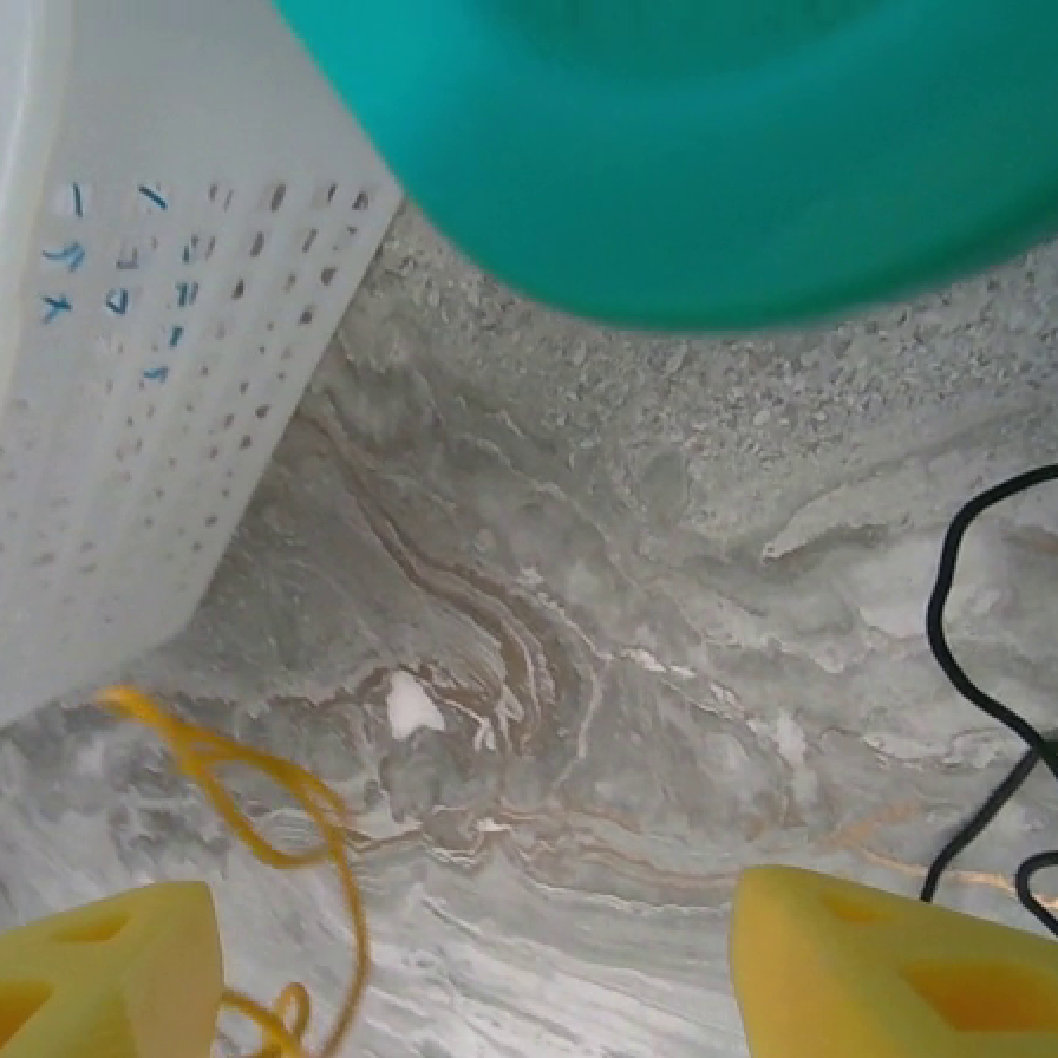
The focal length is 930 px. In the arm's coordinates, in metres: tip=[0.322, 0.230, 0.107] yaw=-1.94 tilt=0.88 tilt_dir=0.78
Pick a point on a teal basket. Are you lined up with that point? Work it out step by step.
Teal basket: at (652, 164)
Where the gripper would land if it went straight down: (871, 730)
Gap right in the picture ≈ 0.034 m, ignoring height (the point only appears left of the landing spot because of the viewpoint)
Gap up in the picture ≈ 0.062 m
Picture right, in the arm's axes = (cos(yaw), sin(yaw)) = (cos(-1.94), sin(-1.94)) = (-0.361, -0.933)
Picture up, in the arm's axes = (-sin(yaw), cos(yaw)) = (0.933, -0.361)
Move = gap right · picture right + gap up · picture up = 0.034 · (-0.361, -0.933) + 0.062 · (0.933, -0.361) = (0.046, -0.054) m
Goal = tip + move = (0.322, 0.230) + (0.046, -0.054) = (0.368, 0.176) m
Length of the move = √(0.046² + (-0.054)²) = 0.071 m
Lined up (within 0.02 m)? 0.071 ≥ 0.02, so no
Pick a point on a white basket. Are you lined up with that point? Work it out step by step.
White basket: at (5, 454)
Where the gripper would land if it went straight down: (871, 730)
Gap right in the picture ≈ -0.105 m
Gap up in the picture ≈ 0.049 m
Picture right, in the arm's axes = (cos(yaw), sin(yaw)) = (cos(-1.94), sin(-1.94)) = (-0.361, -0.933)
Picture up, in the arm's axes = (-sin(yaw), cos(yaw)) = (0.933, -0.361)
Move = gap right · picture right + gap up · picture up = -0.105 · (-0.361, -0.933) + 0.049 · (0.933, -0.361) = (0.084, 0.080) m
Goal = tip + move = (0.322, 0.230) + (0.084, 0.080) = (0.406, 0.310) m
Length of the move = √(0.084² + 0.080²) = 0.116 m
Lined up (within 0.02 m)? 0.116 ≥ 0.02, so no
